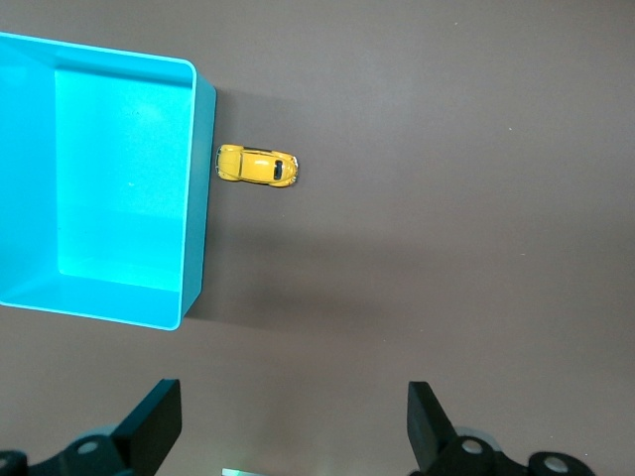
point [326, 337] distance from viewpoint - 0.589 m
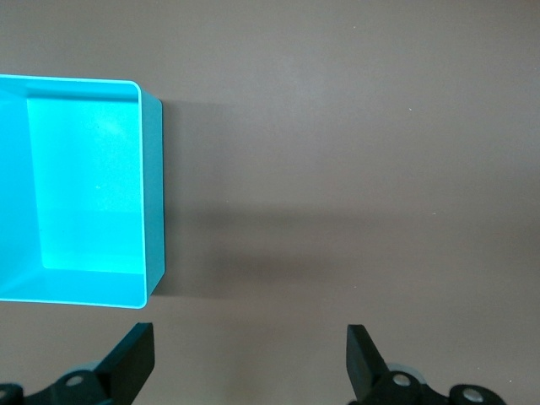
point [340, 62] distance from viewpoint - 0.507 m
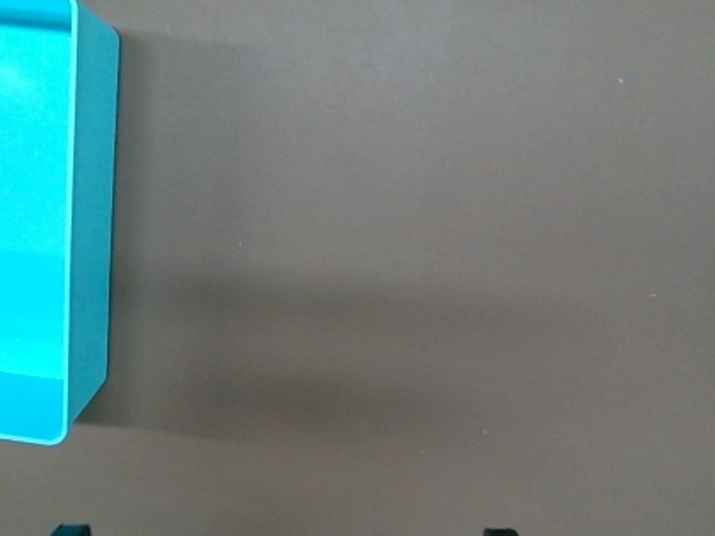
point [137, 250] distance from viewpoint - 0.552 m
